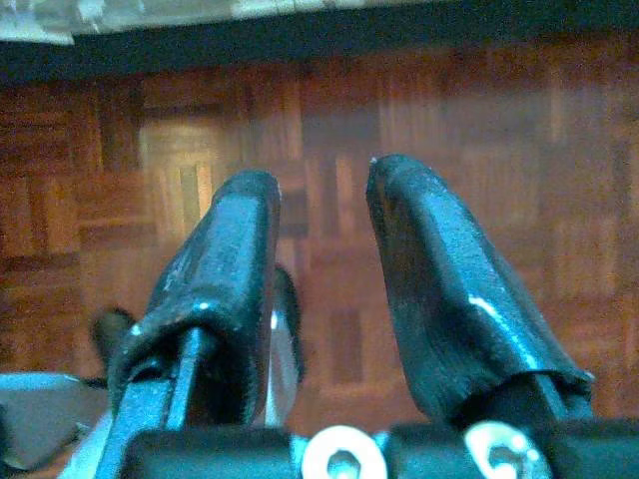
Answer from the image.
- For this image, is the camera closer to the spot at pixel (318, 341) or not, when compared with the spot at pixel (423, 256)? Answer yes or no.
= no
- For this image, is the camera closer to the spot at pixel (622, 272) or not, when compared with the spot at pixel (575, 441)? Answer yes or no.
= no
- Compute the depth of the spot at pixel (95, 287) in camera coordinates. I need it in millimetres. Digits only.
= 682
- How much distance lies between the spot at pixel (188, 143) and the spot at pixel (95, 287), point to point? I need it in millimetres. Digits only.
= 295
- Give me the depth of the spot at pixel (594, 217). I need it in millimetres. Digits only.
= 658
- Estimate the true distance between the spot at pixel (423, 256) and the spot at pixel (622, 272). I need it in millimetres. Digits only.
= 786
